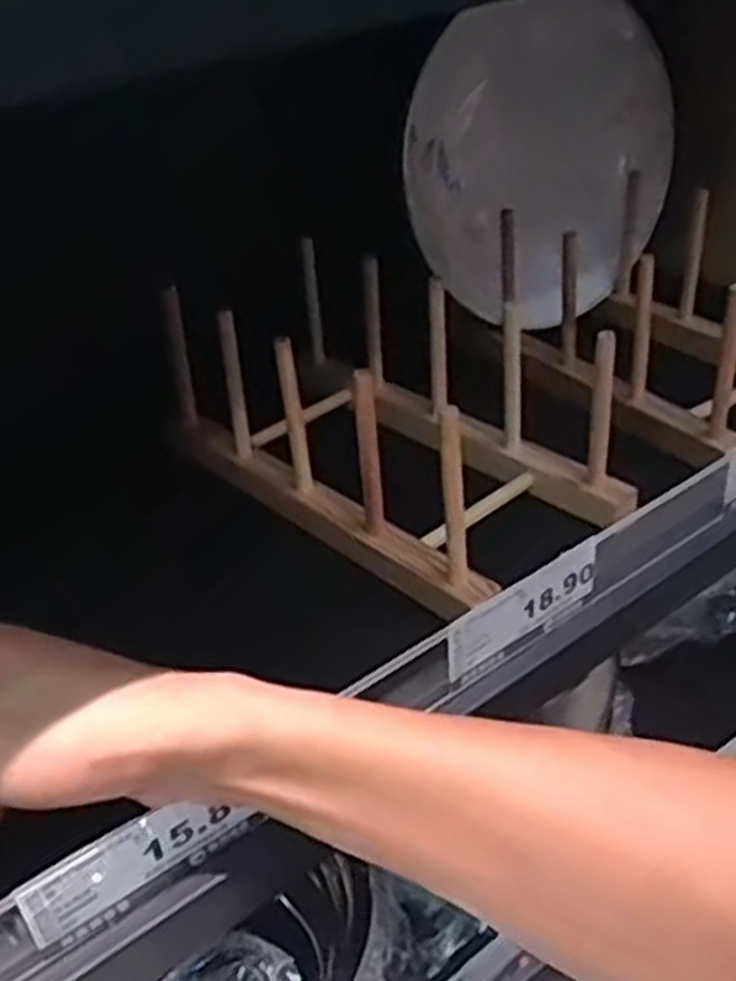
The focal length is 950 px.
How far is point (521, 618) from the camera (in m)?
0.43
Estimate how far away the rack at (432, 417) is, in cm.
52.6
